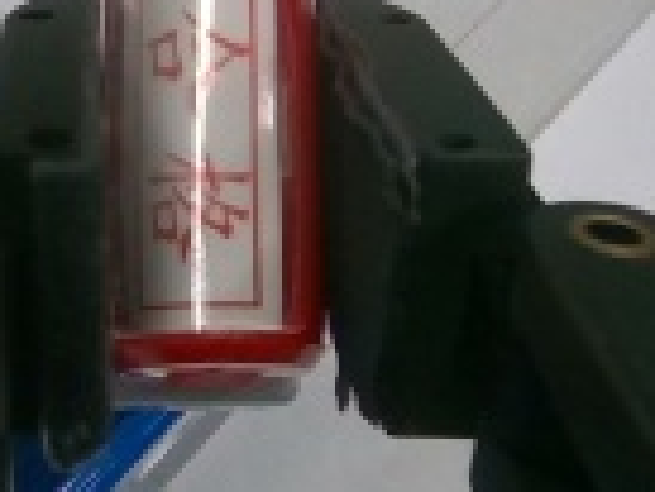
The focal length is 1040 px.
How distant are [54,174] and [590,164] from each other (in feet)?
0.689

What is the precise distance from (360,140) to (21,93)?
0.031 metres

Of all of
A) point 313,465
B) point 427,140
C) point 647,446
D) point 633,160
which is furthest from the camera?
point 633,160

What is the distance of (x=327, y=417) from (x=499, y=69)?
0.351 ft

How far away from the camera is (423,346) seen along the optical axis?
0.091 metres

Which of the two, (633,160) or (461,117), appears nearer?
(461,117)

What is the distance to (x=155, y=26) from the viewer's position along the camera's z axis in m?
0.103

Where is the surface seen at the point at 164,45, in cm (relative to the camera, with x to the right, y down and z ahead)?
(-1.6, -2.0, 10.2)

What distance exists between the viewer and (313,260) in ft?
0.342

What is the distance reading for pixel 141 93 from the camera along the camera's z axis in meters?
0.102

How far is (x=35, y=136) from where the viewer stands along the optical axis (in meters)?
0.083

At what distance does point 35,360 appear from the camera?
8.6 centimetres

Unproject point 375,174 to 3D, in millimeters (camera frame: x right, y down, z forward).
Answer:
(4, -6, 91)

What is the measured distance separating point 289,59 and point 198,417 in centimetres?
13.0

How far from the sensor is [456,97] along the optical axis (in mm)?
93

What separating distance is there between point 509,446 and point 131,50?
5.2 cm

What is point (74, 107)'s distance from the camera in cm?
8.7

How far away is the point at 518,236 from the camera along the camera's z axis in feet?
0.285

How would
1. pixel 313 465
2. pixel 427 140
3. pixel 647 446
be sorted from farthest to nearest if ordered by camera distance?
pixel 313 465 → pixel 427 140 → pixel 647 446

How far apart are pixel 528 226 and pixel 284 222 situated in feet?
0.087

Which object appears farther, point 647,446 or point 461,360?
point 461,360

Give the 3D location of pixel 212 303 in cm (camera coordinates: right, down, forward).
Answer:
(-1.1, 0.5, 9.8)
